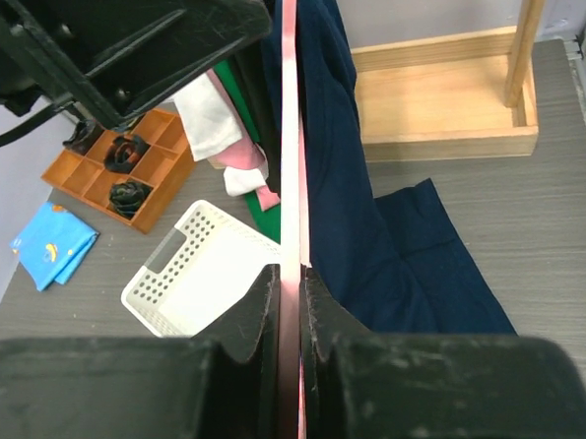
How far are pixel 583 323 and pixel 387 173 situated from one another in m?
0.344

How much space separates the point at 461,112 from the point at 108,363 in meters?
0.731

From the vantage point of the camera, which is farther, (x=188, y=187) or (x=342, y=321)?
(x=188, y=187)

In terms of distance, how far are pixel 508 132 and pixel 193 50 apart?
0.539m

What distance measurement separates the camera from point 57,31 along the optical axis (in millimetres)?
150

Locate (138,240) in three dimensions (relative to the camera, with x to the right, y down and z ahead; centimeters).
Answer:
(-30.8, 4.2, 76.9)

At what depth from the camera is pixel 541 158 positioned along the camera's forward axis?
586 mm

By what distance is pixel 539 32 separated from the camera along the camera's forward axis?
710 mm

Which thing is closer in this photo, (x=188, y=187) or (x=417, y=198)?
(x=417, y=198)

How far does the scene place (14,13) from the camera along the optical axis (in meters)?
0.154

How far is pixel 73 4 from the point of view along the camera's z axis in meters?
0.151

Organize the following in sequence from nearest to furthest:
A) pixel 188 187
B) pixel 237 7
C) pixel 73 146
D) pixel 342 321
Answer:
pixel 342 321, pixel 237 7, pixel 188 187, pixel 73 146

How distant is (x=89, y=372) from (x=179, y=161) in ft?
2.583

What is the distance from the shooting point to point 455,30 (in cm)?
72.7

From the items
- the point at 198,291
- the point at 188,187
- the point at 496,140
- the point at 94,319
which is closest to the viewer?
the point at 496,140

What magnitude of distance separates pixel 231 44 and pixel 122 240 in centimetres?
69.8

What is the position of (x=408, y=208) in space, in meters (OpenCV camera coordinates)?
(0.183, -0.018, 0.612)

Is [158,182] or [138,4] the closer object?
[138,4]

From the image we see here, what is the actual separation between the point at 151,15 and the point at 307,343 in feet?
0.488

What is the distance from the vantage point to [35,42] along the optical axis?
0.148 meters

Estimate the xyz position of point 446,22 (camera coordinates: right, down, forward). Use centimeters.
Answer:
(28.4, -36.5, 71.6)

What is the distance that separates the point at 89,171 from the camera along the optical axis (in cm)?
86.5

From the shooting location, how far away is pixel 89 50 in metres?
0.162
